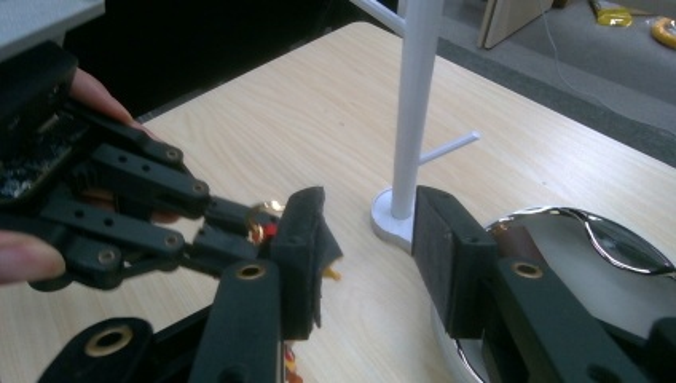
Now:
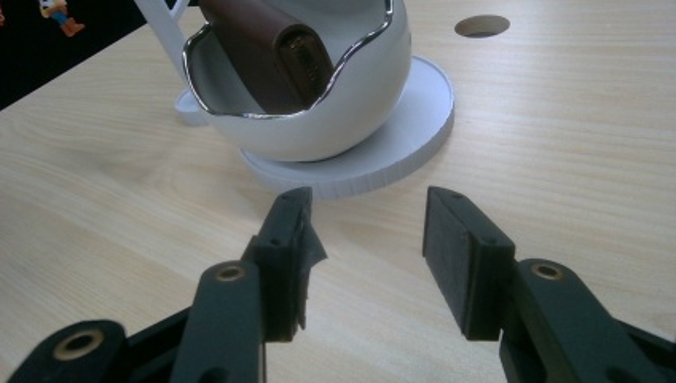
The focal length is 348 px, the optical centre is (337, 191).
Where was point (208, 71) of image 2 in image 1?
hidden
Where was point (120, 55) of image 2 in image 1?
[305, 72]
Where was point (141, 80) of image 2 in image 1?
[327, 130]
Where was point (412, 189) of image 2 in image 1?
out of view
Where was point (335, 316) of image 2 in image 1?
out of view
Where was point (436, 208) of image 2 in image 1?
on the gripper
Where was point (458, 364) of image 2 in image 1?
out of view
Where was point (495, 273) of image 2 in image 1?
on the gripper
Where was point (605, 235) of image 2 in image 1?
out of view
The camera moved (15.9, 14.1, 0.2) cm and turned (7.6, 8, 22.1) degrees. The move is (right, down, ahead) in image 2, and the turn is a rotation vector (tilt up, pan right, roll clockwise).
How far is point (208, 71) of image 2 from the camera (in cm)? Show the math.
In image 1: hidden, so can't triangulate
Depth by eye ≈ 21.2 cm
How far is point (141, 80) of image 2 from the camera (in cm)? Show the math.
In image 1: (327, 130)
Lens distortion: small
Without the rotation = (327, 130) rotated by (-7.6, -8, -22.1) degrees = (266, 193)
Shift in x = 266 - 141 = 125 px
Pixels from centre = 266 - 337 = -71 px
Depth = (focal length · move right - pixels from centre · move ahead) / shift = (348 · 15.9 - (-71) · 0.2) / 125 = (5533.2 - (-14.2)) / 125 = 5547.4 / 125 = 44.4 cm
